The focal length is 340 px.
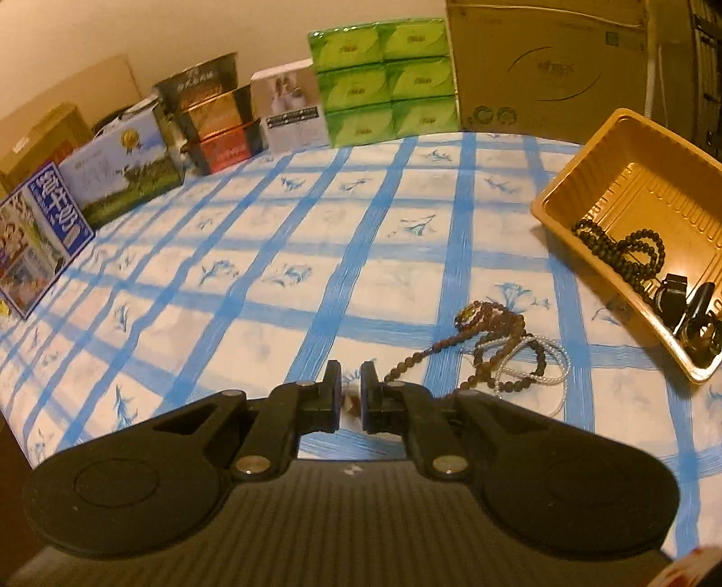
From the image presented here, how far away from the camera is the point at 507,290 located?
313 millimetres

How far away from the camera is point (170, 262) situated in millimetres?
462

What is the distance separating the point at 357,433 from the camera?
23.9cm

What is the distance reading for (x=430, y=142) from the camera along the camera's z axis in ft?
1.959

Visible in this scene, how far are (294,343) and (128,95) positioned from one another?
182.5 centimetres

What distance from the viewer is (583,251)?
0.277 m

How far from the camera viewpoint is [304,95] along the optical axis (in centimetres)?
59.8

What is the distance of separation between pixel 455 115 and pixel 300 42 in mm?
835

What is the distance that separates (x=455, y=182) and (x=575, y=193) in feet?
0.620

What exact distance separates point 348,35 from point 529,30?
338 millimetres

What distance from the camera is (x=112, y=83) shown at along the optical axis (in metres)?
1.140

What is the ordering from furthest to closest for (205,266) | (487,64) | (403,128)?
(403,128)
(487,64)
(205,266)

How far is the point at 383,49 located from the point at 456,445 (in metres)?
0.664

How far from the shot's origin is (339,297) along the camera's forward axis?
0.348 metres

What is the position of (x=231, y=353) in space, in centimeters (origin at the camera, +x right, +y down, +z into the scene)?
(-12.1, 6.9, 31.7)

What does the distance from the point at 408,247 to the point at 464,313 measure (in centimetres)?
11.5

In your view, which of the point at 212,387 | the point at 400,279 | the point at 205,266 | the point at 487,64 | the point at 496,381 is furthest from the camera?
the point at 487,64

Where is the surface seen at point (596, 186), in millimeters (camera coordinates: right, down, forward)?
(309, -124, 329)

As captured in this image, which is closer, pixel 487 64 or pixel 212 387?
pixel 212 387

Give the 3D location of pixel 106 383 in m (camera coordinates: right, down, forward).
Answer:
(-0.292, 0.117, 0.308)

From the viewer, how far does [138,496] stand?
0.042 m

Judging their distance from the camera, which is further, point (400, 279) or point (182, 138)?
point (182, 138)

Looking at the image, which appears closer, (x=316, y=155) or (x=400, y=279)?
(x=400, y=279)
